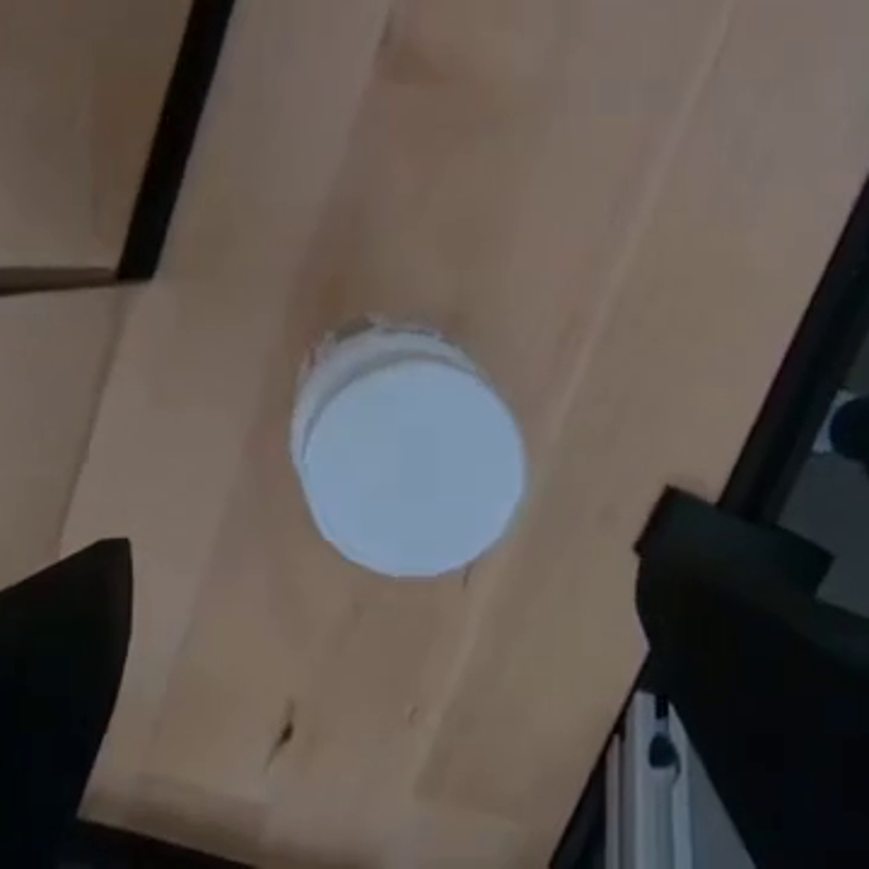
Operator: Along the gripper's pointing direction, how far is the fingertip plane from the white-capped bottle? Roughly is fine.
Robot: About 4cm, forward only.
